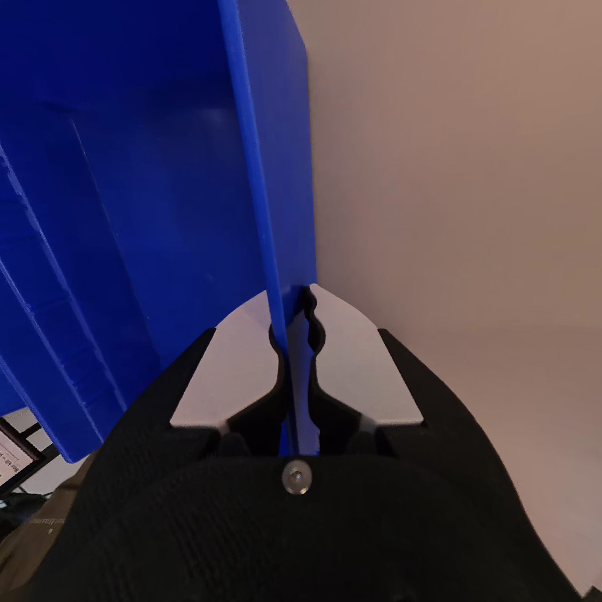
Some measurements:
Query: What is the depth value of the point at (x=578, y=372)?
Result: Looks like 14.4 centimeters.
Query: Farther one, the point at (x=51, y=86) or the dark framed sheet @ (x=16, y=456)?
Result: The dark framed sheet @ (x=16, y=456) is deeper.
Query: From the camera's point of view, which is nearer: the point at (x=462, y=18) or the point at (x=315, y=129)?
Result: The point at (x=462, y=18) is closer to the camera.
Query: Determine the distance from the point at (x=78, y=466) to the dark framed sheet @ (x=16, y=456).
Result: About 113.5 centimeters.
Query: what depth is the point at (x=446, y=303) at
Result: The camera is 15.7 centimeters from the point at (x=446, y=303).
